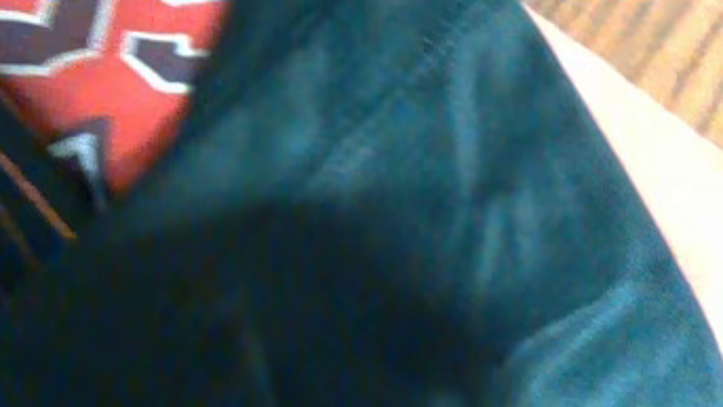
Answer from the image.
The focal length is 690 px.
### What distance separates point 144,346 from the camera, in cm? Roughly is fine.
11 cm

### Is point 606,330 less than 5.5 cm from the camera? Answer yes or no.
no

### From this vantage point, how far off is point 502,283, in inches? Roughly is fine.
5 in

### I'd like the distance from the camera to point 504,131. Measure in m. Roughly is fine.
0.12 m

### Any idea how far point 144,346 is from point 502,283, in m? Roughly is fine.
0.06 m

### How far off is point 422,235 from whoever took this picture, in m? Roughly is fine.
0.12 m

